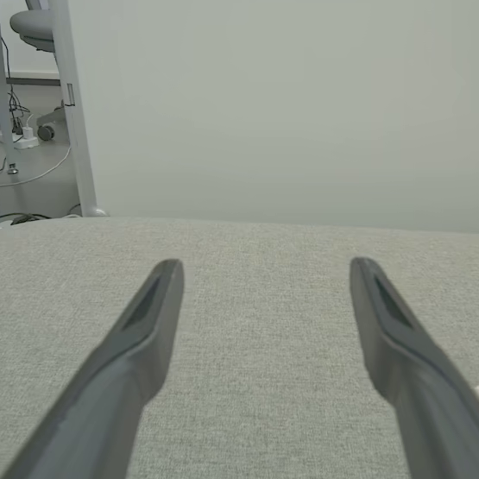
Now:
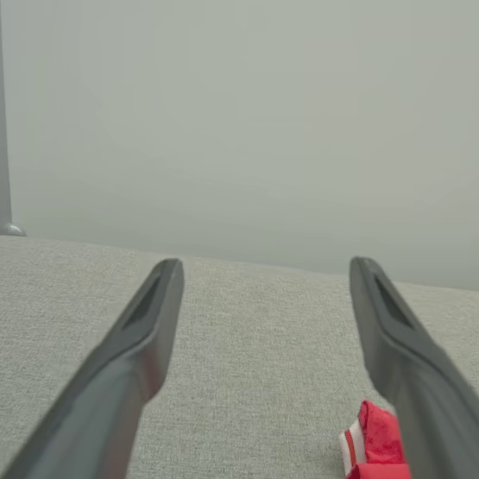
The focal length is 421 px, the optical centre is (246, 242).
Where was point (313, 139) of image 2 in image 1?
[388, 92]
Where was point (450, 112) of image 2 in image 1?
out of view
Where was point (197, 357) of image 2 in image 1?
[303, 319]
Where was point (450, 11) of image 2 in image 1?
out of view
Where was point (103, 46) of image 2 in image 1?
[168, 22]
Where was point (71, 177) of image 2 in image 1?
[147, 157]
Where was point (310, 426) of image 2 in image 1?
hidden
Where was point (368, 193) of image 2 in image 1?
[450, 145]
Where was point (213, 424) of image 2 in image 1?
[331, 381]
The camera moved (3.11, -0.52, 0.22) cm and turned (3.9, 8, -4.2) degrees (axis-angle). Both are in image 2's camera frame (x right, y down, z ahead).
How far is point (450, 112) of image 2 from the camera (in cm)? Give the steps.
Same point in image 1: out of view, so can't triangulate
Depth ≈ 64.2 cm
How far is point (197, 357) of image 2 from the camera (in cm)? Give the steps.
Same point in image 1: (303, 319)
Lens distortion: small
Corrected for the turn = (303, 319) rotated by (-3.9, -8, 4.2) degrees = (237, 350)
Shift in x = 237 − 197 = 40 px
Pixels from centre = 237 − 246 = -9 px
Depth = (focal length × move right − pixels from centre × move ahead) ÷ shift = (421 × 3.11 − (-9) × 0.22) ÷ 40 = (1309.31 − (-1.98)) ÷ 40 = 1311.29 ÷ 40 = 32.8 cm
